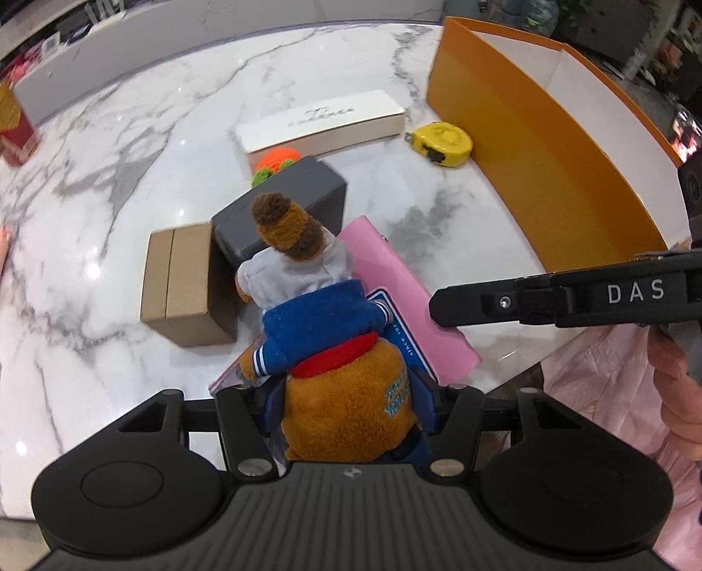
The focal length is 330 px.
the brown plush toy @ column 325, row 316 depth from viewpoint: 0.129 meters
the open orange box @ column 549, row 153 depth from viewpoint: 0.207 meters
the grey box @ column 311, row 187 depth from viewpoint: 0.176 meters
